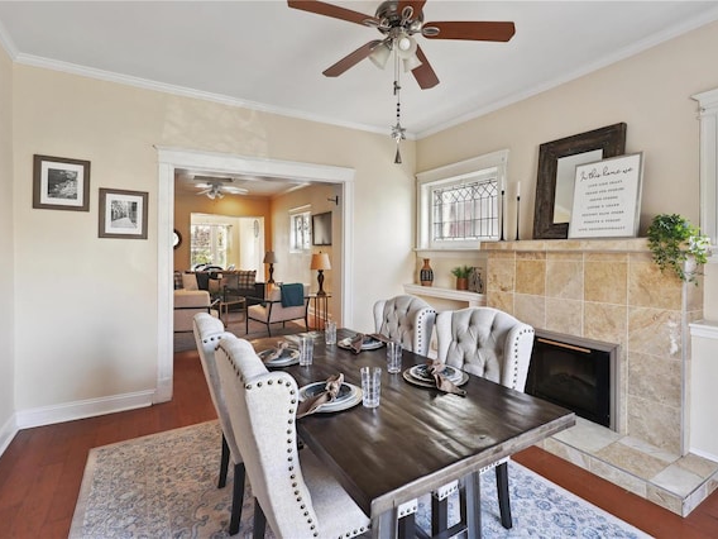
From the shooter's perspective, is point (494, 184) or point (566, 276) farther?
point (494, 184)

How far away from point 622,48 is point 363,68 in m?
1.90

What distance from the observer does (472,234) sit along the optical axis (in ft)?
13.9

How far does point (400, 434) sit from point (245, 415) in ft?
1.65

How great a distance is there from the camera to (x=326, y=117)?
4209mm

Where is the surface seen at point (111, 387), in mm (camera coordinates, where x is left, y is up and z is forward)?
(2094, -1005, 3381)

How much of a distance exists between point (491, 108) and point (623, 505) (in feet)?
11.1

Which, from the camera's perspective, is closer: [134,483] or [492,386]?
[492,386]

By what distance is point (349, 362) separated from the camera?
6.87 feet

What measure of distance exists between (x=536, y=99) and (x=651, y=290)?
1.93 metres

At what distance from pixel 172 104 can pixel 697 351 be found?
4431 millimetres

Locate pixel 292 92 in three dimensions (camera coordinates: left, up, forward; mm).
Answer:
(608, 1634, 3603)

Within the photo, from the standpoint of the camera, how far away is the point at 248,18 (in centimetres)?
247

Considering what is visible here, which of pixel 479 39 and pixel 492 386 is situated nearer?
pixel 492 386

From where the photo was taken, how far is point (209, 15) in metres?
2.46

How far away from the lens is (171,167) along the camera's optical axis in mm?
3539

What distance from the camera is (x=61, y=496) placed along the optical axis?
2218 mm

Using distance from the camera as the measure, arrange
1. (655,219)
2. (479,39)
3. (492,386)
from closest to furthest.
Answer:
(492,386) < (479,39) < (655,219)

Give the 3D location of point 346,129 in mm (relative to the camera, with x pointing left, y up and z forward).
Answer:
(129, 1592, 4402)

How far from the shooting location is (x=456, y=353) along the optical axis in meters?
2.22

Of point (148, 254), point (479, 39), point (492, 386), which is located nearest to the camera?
point (492, 386)

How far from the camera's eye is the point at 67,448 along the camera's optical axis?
9.09ft

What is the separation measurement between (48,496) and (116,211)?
2102 mm
